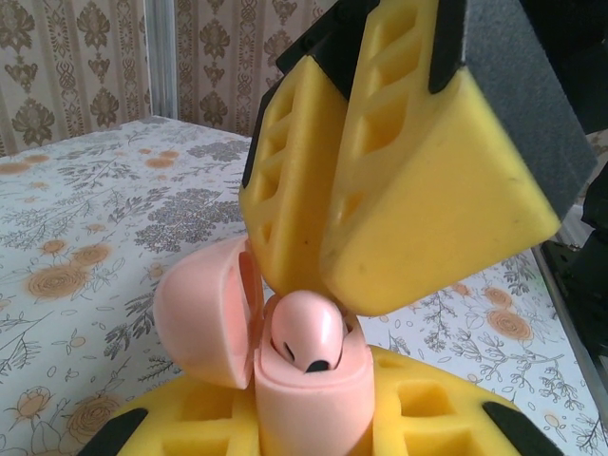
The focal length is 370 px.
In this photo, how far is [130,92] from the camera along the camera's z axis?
73.7cm

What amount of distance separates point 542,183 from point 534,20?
0.05 m

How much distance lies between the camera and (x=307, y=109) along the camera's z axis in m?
0.09

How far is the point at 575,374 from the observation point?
29.6cm

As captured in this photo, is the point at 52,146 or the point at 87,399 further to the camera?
the point at 52,146

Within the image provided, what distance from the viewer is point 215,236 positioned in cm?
40.3

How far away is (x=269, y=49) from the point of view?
0.70 m

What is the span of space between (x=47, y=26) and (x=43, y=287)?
0.47 metres

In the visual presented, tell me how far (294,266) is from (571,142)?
2.34 inches

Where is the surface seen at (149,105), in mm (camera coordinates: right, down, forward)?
(-341, -265, 796)

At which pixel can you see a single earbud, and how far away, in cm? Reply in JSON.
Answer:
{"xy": [306, 334], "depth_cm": 5.8}

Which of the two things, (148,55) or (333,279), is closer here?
(333,279)

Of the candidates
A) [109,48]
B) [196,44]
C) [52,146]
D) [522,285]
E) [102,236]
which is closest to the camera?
[102,236]

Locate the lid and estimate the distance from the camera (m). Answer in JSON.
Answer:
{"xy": [204, 323], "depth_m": 0.054}

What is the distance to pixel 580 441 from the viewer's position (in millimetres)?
246

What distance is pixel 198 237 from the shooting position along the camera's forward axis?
0.40 meters

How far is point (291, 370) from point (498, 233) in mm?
40

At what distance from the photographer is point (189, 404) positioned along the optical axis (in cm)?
6.5

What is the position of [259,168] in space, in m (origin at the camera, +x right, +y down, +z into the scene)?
(-0.012, -0.016, 0.096)
